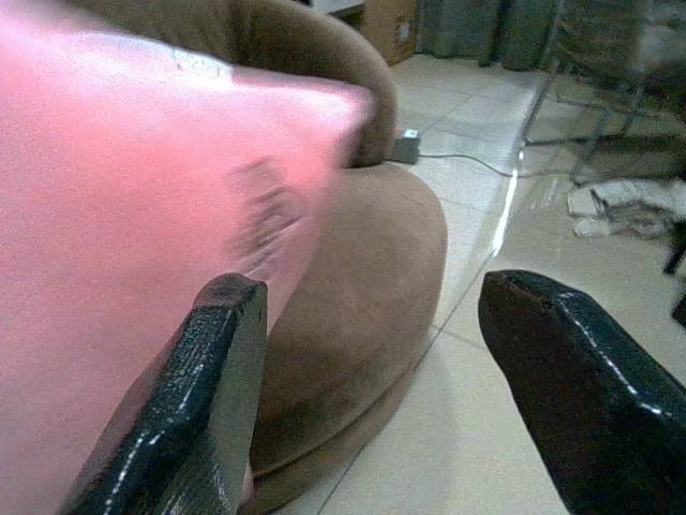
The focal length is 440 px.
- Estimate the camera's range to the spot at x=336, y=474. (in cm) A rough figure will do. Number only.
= 78
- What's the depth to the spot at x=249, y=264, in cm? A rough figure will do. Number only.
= 21
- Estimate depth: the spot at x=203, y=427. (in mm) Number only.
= 59
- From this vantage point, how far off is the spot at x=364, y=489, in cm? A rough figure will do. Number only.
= 76
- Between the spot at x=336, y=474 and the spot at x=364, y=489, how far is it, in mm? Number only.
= 56
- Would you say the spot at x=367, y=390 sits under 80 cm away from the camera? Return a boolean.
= True
